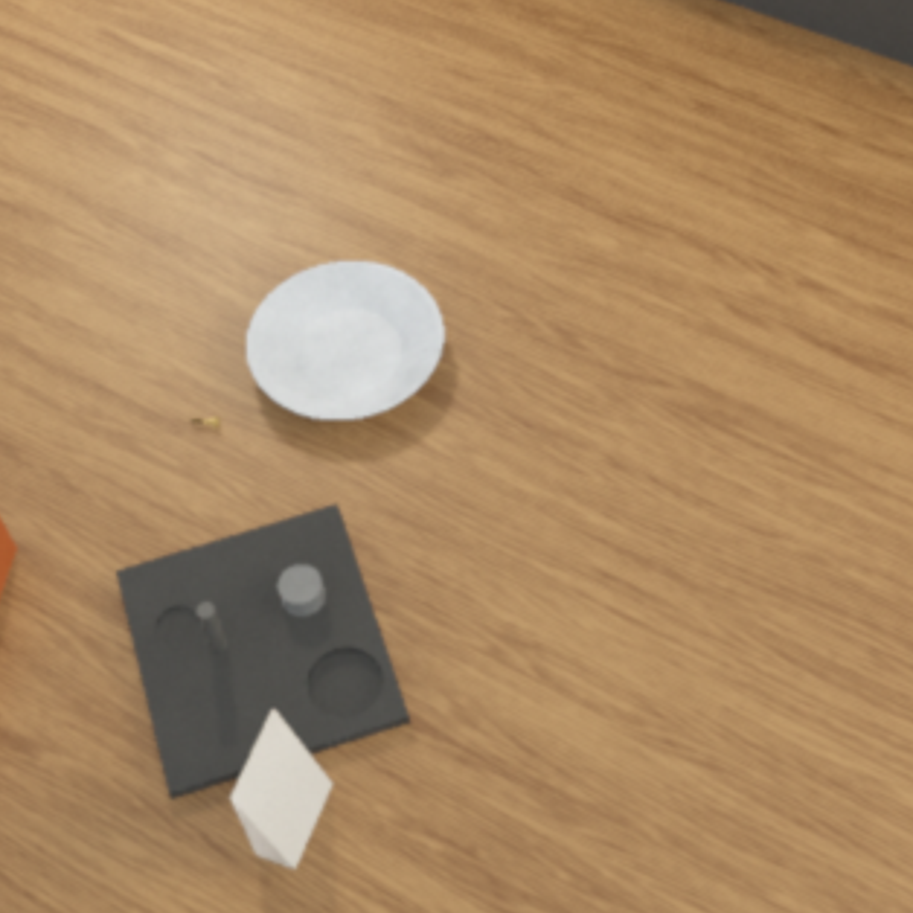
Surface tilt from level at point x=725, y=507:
0 degrees
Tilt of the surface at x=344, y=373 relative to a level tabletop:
0 degrees
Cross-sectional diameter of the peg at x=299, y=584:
1 inch
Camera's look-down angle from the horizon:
57 degrees
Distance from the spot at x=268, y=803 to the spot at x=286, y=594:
6 inches
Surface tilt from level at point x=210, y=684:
0 degrees
